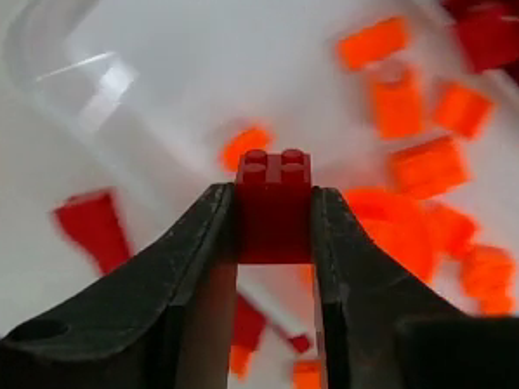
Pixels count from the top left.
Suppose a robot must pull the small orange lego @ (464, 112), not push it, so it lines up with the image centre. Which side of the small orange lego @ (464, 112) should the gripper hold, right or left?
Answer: Left
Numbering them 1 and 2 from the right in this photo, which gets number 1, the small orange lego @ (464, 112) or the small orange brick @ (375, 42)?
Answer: The small orange lego
